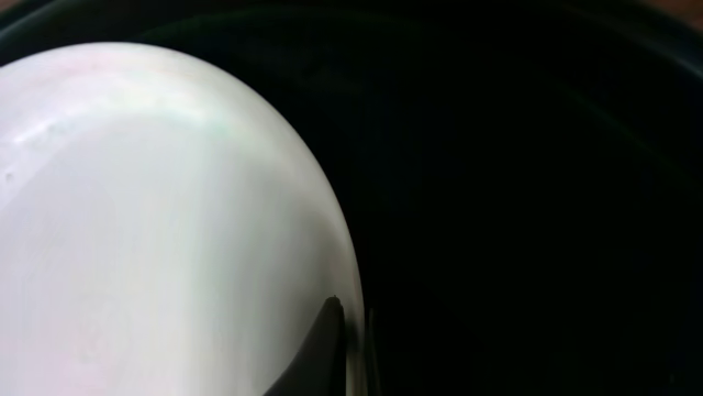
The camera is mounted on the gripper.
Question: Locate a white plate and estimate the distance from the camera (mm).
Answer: (165,220), 118 mm

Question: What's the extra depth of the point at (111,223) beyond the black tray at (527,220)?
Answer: 23 mm

